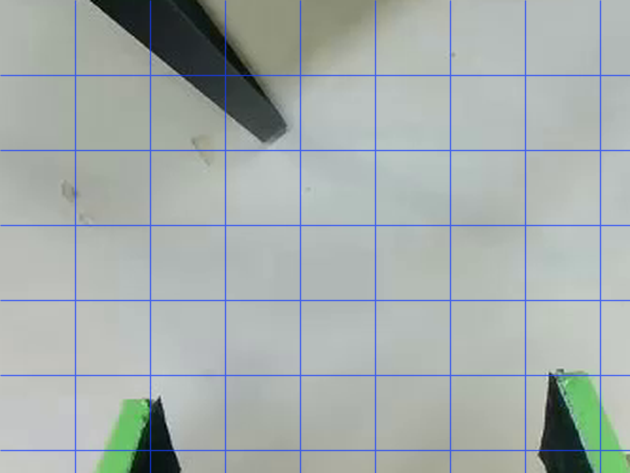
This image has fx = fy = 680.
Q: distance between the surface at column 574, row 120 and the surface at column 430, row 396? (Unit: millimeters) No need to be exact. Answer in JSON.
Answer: {"result_mm": 112}
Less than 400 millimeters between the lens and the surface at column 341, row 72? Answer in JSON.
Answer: {"result": true}
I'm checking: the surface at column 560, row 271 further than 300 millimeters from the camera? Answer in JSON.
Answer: {"result": false}
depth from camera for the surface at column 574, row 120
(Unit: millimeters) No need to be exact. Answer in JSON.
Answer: {"result_mm": 234}
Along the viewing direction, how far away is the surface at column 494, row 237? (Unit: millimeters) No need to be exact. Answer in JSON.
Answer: {"result_mm": 236}
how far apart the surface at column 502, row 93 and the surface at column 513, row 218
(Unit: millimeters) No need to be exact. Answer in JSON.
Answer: {"result_mm": 46}
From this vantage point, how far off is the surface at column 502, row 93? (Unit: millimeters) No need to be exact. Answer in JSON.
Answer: {"result_mm": 240}
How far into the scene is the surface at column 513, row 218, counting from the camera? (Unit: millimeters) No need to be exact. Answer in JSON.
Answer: {"result_mm": 236}
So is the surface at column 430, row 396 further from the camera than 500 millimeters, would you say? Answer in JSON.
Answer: {"result": false}
